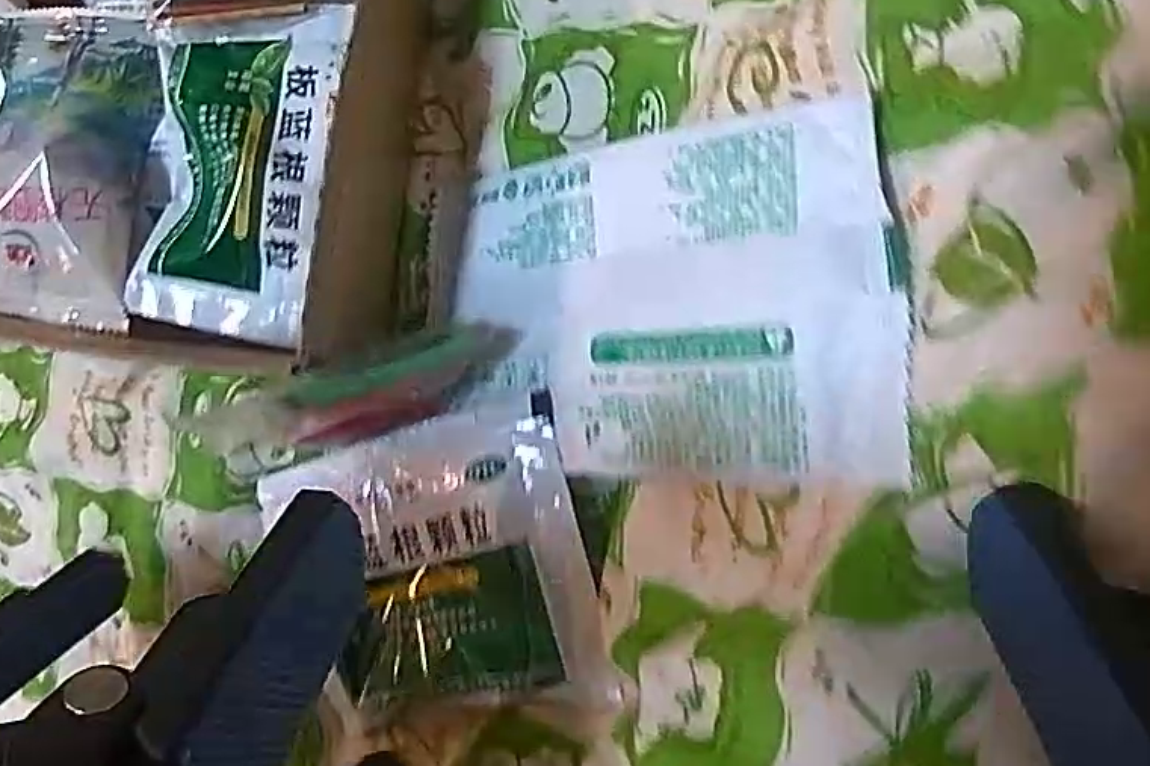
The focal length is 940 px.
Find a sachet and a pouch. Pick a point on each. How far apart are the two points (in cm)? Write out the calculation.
Sachet: pixel (698, 305), depth: about 16.8 cm
Pouch: pixel (458, 576), depth: about 18.6 cm
Offset across the image: about 7.7 cm
Depth offset = 18.6 - 16.8 = 1.8 cm
Total distance = sqrt(offset across the image^2 + depth offset^2) = sqrt(7.7^2 + 1.8^2) = 7.9 cm
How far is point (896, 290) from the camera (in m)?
0.144
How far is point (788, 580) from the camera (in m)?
0.148
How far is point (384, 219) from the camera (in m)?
0.211
